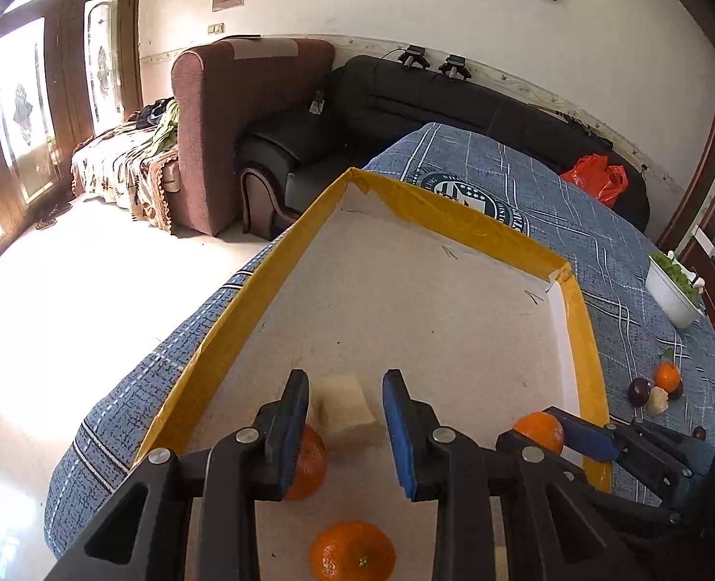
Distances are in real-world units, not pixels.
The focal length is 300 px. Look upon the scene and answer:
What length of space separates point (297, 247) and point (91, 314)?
1393mm

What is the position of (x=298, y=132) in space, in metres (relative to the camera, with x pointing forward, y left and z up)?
(1.132, 0.247, 0.680)

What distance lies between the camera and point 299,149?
1.106m

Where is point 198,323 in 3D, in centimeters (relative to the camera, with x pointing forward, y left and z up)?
(17.4, 10.3, -2.1)

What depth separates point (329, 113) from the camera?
52.14 inches

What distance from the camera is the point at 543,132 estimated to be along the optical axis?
3.630 feet

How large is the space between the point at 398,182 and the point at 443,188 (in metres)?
0.134

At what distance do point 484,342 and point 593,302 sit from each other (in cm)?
19.8

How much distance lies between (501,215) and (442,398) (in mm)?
269

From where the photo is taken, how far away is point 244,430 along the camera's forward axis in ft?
0.251

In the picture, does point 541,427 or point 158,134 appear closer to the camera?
point 541,427

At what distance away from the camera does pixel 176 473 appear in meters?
0.058

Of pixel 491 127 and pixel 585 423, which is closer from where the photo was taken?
pixel 585 423

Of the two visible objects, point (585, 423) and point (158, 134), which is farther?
point (158, 134)

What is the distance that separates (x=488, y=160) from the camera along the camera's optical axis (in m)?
0.477

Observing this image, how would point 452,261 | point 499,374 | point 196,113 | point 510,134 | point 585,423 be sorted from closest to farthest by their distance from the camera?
1. point 585,423
2. point 499,374
3. point 452,261
4. point 196,113
5. point 510,134

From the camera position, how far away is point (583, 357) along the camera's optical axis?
176 millimetres

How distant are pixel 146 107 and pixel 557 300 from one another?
2700mm

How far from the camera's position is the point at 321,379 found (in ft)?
0.518

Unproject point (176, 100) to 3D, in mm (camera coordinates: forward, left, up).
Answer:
(844, 709, 767)

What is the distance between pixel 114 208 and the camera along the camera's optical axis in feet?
4.726

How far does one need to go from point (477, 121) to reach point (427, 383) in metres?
1.446

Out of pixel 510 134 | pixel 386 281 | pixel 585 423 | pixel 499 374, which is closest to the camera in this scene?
pixel 585 423
